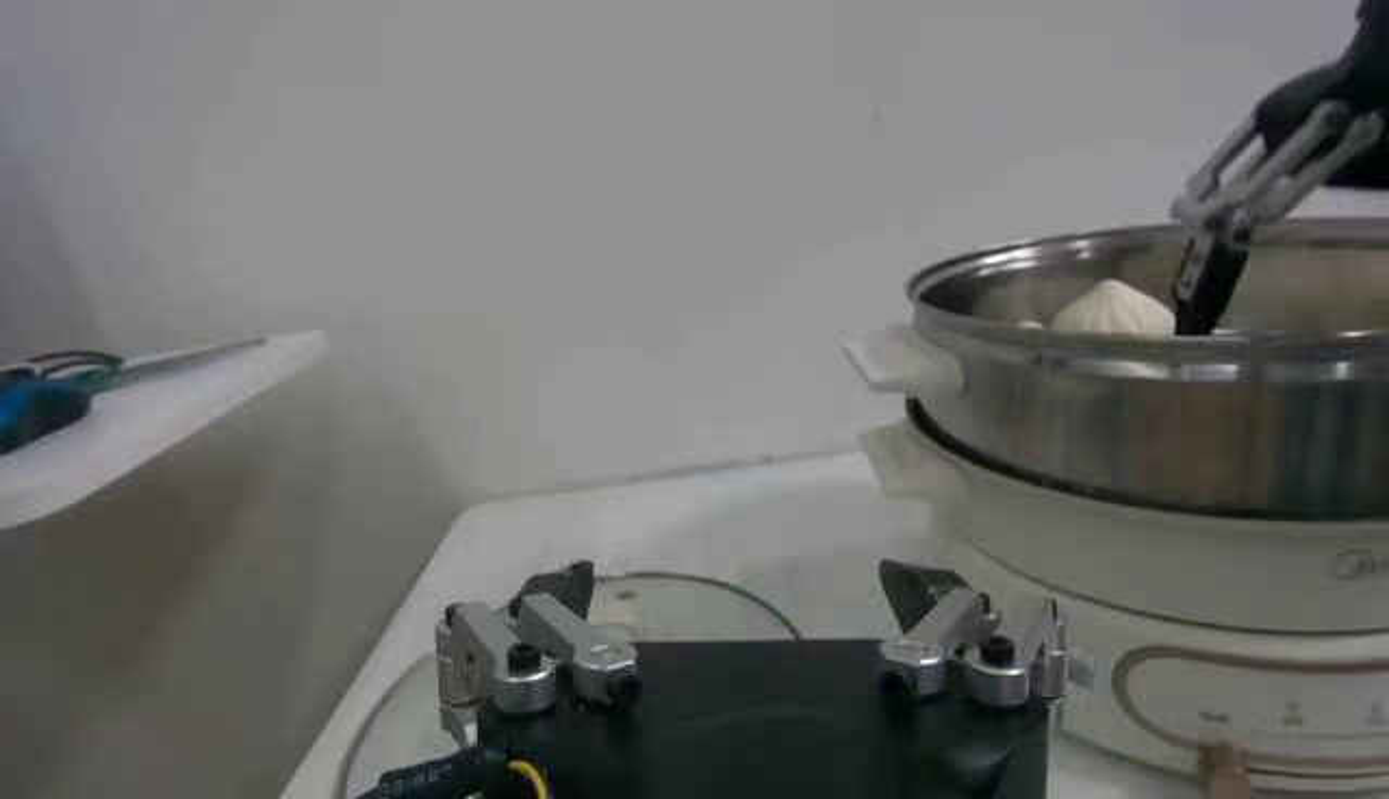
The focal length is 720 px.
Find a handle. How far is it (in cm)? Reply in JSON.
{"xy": [899, 361], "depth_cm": 36.8}
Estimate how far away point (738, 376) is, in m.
0.722
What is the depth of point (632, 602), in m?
0.535
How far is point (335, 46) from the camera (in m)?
0.607
